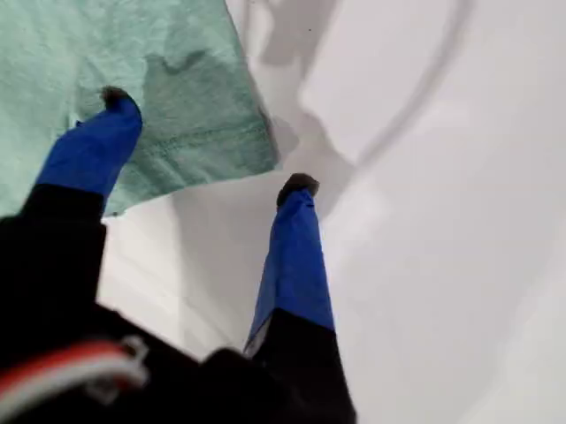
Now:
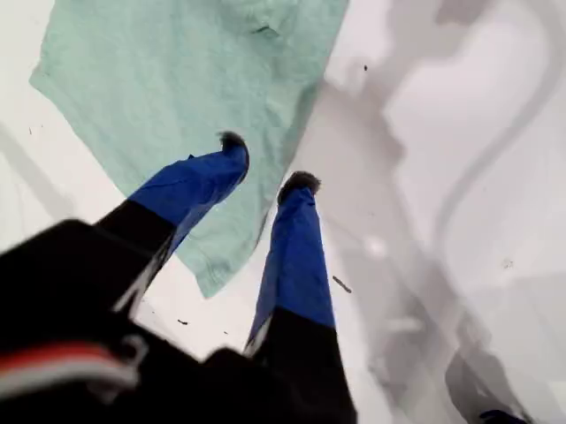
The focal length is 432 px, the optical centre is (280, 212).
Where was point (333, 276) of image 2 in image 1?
hidden
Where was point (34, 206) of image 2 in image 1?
out of view
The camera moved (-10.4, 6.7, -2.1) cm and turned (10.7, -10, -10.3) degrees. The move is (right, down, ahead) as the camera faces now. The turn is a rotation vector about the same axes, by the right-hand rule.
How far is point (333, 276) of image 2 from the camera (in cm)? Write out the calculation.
Same point in image 1: hidden, so can't triangulate
Depth ≈ 28.7 cm
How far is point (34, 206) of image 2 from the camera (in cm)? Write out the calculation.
Same point in image 1: out of view, so can't triangulate
Depth ≈ 44.2 cm
